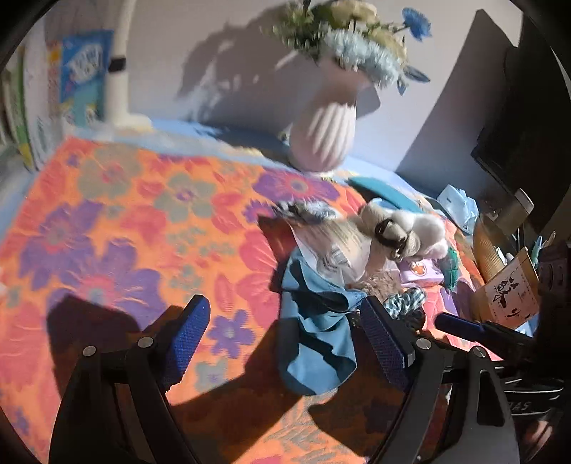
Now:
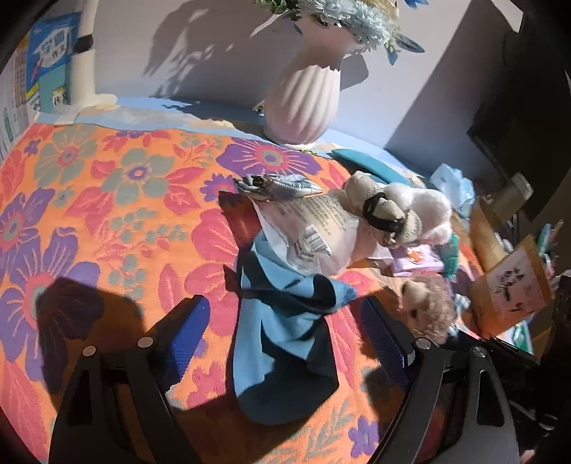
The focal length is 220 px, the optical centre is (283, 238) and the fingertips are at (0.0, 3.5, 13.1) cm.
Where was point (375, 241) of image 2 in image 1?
[385, 256]
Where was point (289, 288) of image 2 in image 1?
[320, 293]
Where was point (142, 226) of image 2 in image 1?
[196, 242]
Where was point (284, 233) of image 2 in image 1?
[315, 251]
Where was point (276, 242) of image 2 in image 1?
[308, 257]
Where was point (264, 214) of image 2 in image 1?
[298, 236]
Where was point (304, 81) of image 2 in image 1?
[326, 117]
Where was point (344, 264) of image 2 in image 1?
[361, 274]
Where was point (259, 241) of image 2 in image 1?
[295, 256]
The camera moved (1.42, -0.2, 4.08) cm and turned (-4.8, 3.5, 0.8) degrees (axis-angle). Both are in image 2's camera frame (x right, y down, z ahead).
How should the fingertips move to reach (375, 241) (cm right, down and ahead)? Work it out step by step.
Same point in image 1: (385, 256)
Lens distortion: small
Without the rotation = (385, 256) rotated by (4.8, -3.5, -0.8) degrees = (369, 236)
Shift in x = 369 - 375 = -6 px, too small to triangulate
Depth: about 13.6 cm
Right of the camera: about 6.1 cm
Down from the camera: about 0.2 cm
Offset = (right, down, depth) - fingertips = (6.1, 0.2, 13.6) - (0.0, 3.5, 13.1) = (6.1, -3.3, 0.5) cm
Between the fingers? no
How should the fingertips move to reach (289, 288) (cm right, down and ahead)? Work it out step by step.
Same point in image 1: (320, 293)
Lens distortion: too large to triangulate
Depth: about 11.8 cm
Right of the camera = (x - centre x) * depth / focal length = (289 - 283) * 11.8 / 220 = 0.3 cm
Down from the camera = (y - centre y) * depth / focal length = (288 - 238) * 11.8 / 220 = 2.7 cm
Offset = (right, down, depth) - fingertips = (0.3, 2.7, 11.8) - (0.0, 3.5, 13.1) = (0.3, -0.8, -1.3) cm
Between the fingers? maybe
